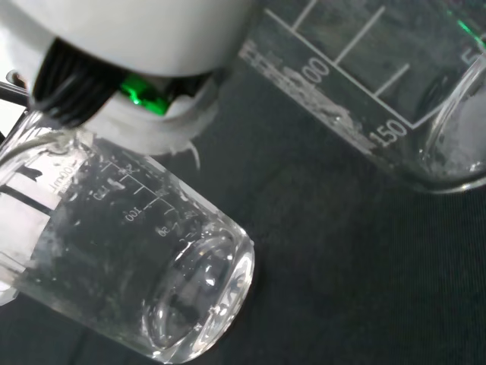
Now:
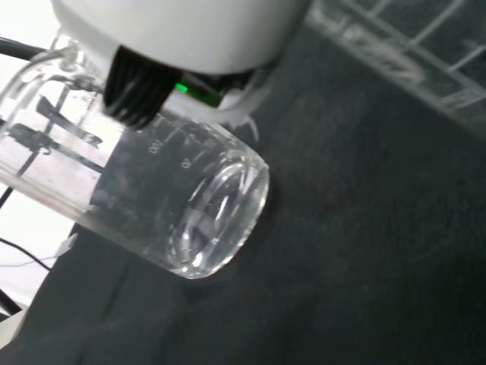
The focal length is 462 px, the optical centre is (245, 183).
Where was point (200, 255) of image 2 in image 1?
[179, 340]
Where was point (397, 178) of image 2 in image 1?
[401, 280]
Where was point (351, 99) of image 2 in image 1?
[342, 182]
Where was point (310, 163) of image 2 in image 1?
[301, 247]
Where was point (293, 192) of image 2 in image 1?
[283, 276]
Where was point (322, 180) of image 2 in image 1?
[315, 268]
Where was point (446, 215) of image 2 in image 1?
[461, 333]
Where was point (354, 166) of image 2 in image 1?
[351, 258]
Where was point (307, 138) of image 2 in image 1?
[296, 217]
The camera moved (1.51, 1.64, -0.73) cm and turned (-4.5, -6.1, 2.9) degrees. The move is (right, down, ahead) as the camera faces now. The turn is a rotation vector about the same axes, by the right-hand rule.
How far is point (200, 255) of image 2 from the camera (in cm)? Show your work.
In image 1: (179, 340)
Lens distortion: small
Without the rotation = (179, 340) rotated by (4.5, 6.1, -2.9) degrees = (236, 301)
Disparity in y = 301 - 255 = 46 px
Pixels from centre = 301 - 183 = 118 px
Depth = (focal length · move down - pixels from centre · move ahead) / disparity = (462 · 1.64 - 118 · (-0.73)) / 46 = (757.68 - (-86.14)) / 46 = 843.82 / 46 = 18.3 cm
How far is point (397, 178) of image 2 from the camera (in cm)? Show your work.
In image 1: (401, 280)
Lens distortion: small
Without the rotation = (401, 280) rotated by (4.5, 6.1, -2.9) degrees = (460, 237)
Disparity in x = 460 - 397 = 63 px
Pixels from centre = 460 - 245 = 215 px
Depth = (focal length · move right - pixels from centre · move ahead) / disparity = (462 · 1.51 - 215 · (-0.73)) / 63 = (697.62 - (-156.95)) / 63 = 854.57 / 63 = 13.6 cm
